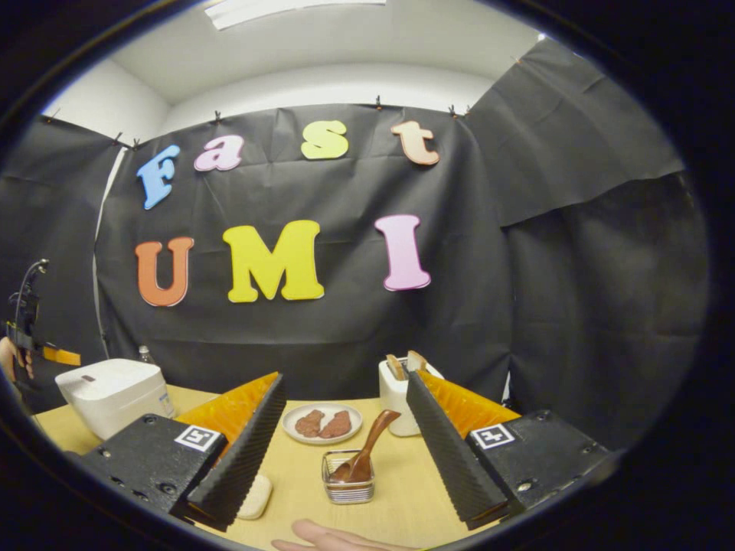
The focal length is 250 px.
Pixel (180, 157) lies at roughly 28.1 in from the camera.
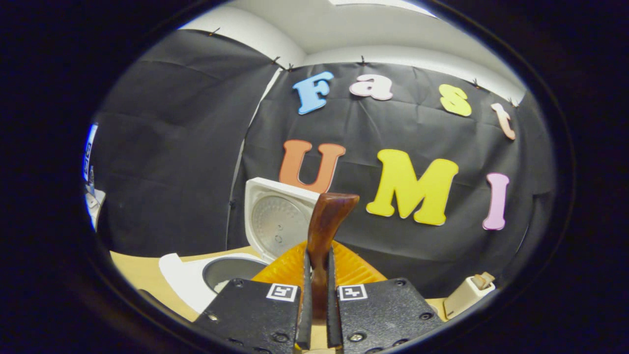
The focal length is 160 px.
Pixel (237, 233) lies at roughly 26.8 in from the camera.
